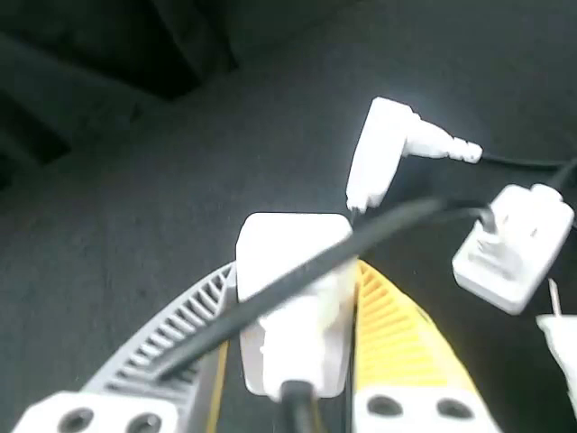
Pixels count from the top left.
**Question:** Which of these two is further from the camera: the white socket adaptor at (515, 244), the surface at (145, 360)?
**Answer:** white socket adaptor at (515, 244)

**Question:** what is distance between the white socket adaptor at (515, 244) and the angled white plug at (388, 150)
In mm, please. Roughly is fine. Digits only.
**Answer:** 70

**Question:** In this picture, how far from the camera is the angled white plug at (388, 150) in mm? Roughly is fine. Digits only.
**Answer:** 203

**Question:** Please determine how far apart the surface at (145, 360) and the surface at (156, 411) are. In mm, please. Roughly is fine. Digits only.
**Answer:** 17

